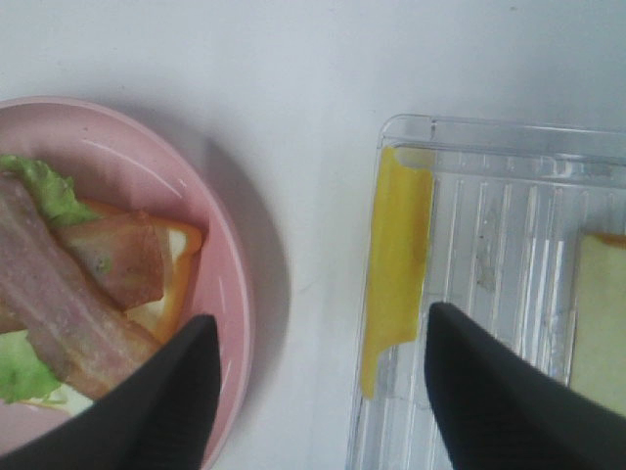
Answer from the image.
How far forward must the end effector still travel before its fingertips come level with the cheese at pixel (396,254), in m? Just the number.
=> 0.09
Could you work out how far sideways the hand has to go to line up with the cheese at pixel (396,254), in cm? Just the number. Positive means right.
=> +4
